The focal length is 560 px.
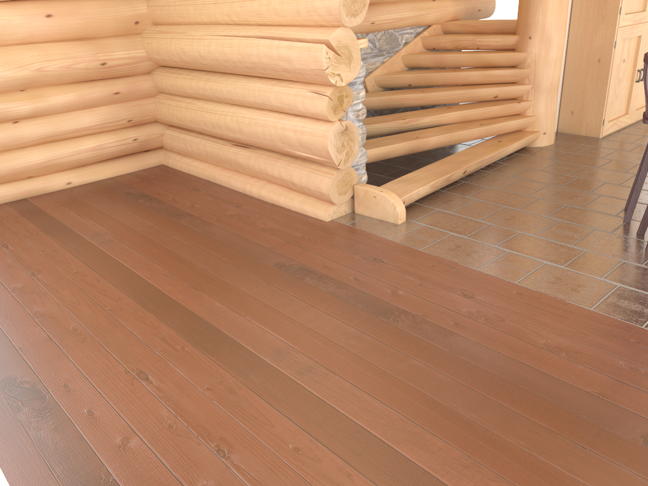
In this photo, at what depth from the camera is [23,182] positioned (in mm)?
6121

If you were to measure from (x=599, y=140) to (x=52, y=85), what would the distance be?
21.3ft

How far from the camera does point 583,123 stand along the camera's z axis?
7268mm

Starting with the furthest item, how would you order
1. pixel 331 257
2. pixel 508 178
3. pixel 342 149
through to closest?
pixel 508 178 → pixel 342 149 → pixel 331 257

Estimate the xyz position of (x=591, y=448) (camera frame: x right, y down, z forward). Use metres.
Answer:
(1.17, 0.90, 2.46)

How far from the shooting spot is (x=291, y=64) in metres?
4.72

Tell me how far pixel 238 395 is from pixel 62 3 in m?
5.08

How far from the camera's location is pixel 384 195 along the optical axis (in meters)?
4.90

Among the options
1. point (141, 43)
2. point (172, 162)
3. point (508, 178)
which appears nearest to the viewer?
point (508, 178)

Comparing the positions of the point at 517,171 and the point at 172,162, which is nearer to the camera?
the point at 517,171

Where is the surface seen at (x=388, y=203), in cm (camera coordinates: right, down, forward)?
(56, -35, 490)

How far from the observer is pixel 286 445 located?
8.46 feet

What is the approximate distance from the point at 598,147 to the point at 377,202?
3440mm

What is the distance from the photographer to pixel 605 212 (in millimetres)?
4897

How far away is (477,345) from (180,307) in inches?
76.3

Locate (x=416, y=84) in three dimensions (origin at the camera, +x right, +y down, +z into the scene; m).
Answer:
(1.12, -1.92, 6.81)

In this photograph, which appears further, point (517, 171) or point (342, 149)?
point (517, 171)

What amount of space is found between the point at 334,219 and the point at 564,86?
4.16 m

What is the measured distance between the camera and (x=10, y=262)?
4.61 meters

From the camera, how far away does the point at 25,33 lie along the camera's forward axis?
18.8 ft

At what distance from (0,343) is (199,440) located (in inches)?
66.7

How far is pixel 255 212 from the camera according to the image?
5.35 m

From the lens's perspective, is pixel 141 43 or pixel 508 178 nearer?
pixel 508 178
